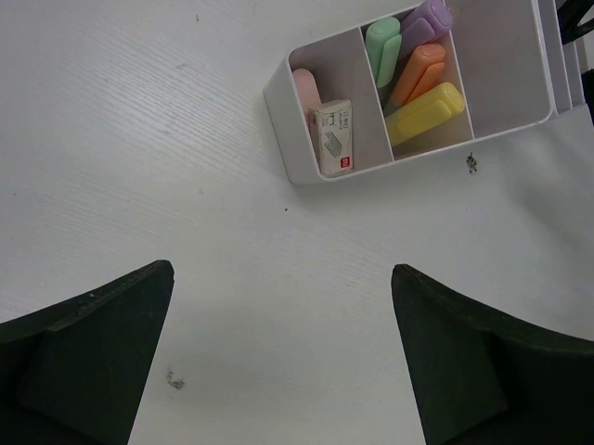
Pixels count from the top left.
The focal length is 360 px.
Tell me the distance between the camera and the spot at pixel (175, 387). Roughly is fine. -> It's about 0.30 metres away.
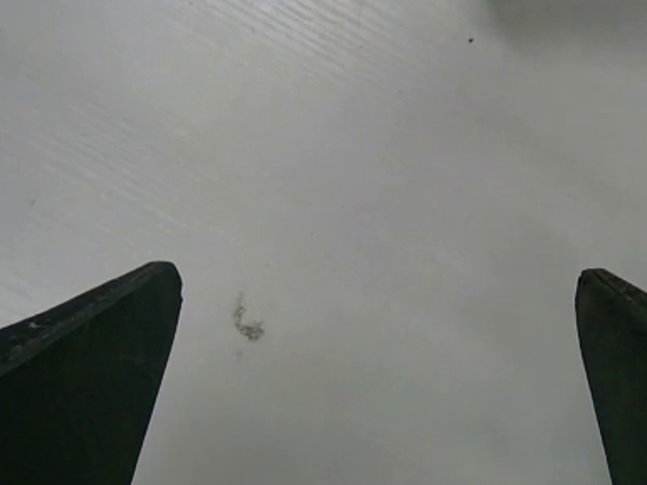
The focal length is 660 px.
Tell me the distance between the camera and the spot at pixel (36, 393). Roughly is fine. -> It's about 0.10 metres away.
